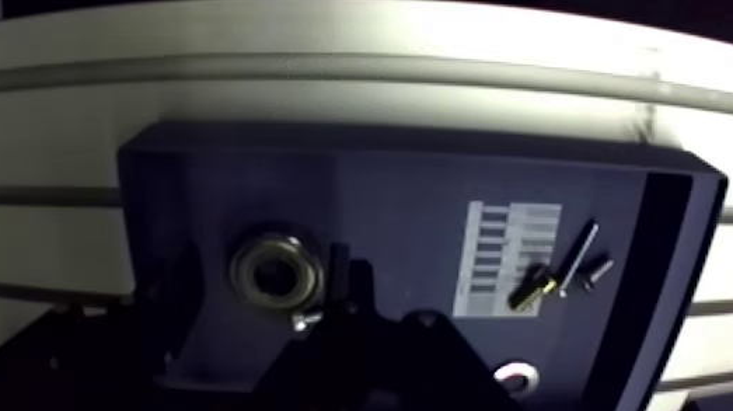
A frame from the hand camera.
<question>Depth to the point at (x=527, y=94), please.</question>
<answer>approx. 7.1 inches</answer>
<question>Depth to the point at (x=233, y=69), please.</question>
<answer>approx. 7.0 inches</answer>
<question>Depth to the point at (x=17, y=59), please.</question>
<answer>approx. 6.7 inches</answer>
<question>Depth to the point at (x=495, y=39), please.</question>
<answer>approx. 6.8 inches</answer>
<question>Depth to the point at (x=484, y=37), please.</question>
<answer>approx. 6.8 inches</answer>
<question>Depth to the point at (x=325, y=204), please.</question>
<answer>approx. 7.5 inches</answer>
